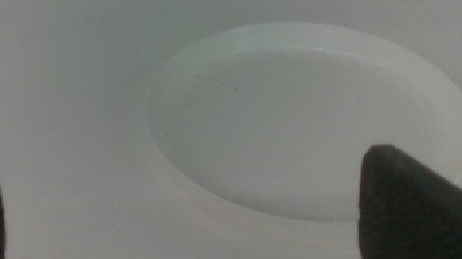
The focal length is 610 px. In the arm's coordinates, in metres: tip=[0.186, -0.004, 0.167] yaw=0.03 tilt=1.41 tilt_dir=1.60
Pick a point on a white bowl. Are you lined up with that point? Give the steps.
White bowl: at (310, 120)
Where the gripper would land, going straight down: below the image
Error right in the image ≈ 0.087 m
Error up in the image ≈ 0.213 m
Image right, in the arm's axes = (cos(yaw), sin(yaw)) = (cos(0.03), sin(0.03)) = (1.000, 0.030)
Image up, in the arm's axes = (-sin(yaw), cos(yaw)) = (-0.030, 1.000)
Move = error right × image right + error up × image up = 0.087 × (1.000, 0.030) + 0.213 × (-0.030, 1.000) = (0.081, 0.216) m
New position = tip + move = (0.186, -0.004) + (0.081, 0.216) = (0.267, 0.212) m
Distance to move = √(0.081² + 0.216²) = 0.231 m
Lined up (within 0.02 m)? 0.231 ≥ 0.02, so no
